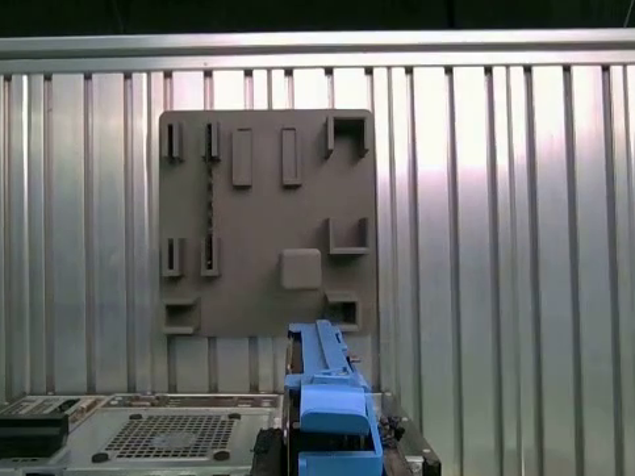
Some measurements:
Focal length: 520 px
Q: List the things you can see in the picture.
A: I can see a grey plate with raised brackets, a ribbed metal surface, a blue gripper-like part, and a metal casing with a perforated grille.
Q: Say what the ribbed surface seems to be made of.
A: Bare metal, likely aluminium
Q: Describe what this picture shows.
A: A blue mechanical part reaches towards a grey plate with raised brackets on a ribbed metal surface, with a metal casing that has a perforated grille at the lower left.
Q: How far do you reckon the point at (x=113, y=195) is from the grey fixture plate located at (x=266, y=221)?
A: 15.1 cm
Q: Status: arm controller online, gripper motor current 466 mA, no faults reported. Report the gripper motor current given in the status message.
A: The gripper motor current is 466 mA.
